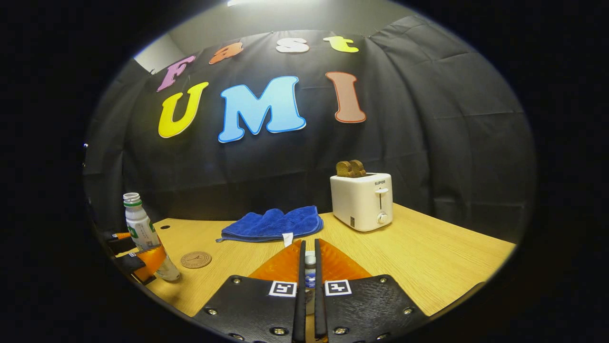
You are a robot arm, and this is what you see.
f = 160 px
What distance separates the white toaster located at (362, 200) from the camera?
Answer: Looks like 14.8 inches.
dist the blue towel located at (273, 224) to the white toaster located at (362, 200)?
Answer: approx 10.8 inches
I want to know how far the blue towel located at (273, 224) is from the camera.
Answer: About 17.2 inches.
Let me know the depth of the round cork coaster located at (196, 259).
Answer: Roughly 9.9 inches from the viewpoint.
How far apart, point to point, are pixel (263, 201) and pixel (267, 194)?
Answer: roughly 1.5 inches
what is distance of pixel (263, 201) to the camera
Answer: Roughly 24.5 inches from the viewpoint.
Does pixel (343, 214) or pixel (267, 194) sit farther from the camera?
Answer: Pixel (267, 194) is the farther one.
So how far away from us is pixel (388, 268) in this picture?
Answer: 7.7 inches.
